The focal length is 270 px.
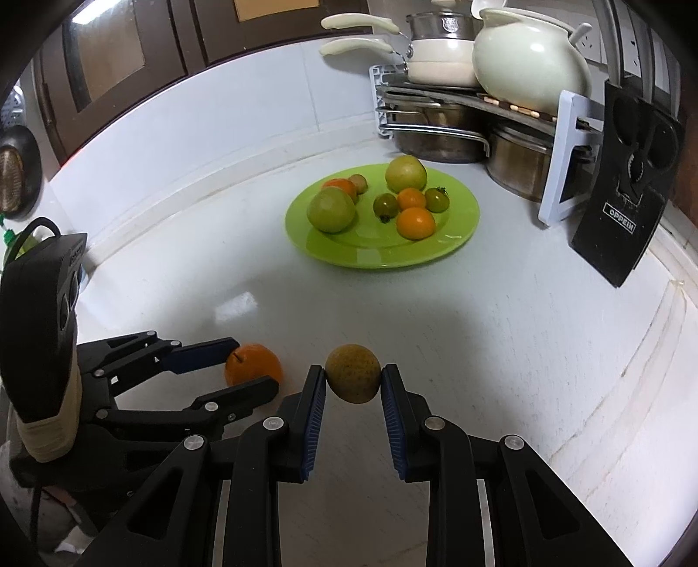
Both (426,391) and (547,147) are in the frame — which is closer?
(426,391)

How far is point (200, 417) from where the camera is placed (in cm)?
10.4

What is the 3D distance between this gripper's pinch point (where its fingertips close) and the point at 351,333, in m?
0.078

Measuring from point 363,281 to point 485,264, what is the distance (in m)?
0.118

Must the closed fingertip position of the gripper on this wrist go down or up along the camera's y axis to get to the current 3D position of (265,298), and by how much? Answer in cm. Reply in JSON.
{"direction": "up", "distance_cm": 3.8}

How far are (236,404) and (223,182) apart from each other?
0.465m

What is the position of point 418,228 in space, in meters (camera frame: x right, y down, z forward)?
(0.061, -0.067, 0.241)

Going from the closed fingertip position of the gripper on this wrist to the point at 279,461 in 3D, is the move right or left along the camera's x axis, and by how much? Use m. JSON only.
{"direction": "left", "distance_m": 0.022}

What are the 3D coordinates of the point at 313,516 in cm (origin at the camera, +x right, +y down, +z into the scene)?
(-2.4, 13.2, 12.3)

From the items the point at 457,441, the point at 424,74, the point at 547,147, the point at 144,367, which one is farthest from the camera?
the point at 424,74

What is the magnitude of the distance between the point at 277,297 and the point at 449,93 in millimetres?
356

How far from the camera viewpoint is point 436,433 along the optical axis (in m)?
0.071

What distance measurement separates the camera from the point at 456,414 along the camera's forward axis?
0.505 ft

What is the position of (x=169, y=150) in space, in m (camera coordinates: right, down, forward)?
(-0.346, -0.282, 0.359)

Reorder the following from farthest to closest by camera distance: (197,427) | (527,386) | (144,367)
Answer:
(527,386)
(144,367)
(197,427)

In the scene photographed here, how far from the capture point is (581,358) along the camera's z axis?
154 mm

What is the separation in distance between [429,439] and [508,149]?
14.37 inches

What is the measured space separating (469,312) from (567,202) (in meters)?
0.212

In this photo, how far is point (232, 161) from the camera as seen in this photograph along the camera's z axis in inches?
16.99

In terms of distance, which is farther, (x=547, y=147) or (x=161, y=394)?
(x=547, y=147)

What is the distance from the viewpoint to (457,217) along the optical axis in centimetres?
26.1

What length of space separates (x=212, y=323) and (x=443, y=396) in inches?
8.40

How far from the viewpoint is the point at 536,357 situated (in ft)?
0.544

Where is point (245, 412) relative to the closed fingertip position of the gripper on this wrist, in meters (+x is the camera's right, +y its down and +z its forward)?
(-0.061, 0.026, 0.003)

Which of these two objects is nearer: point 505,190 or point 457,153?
point 505,190

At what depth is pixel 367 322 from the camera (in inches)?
8.32

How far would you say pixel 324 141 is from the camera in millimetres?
469
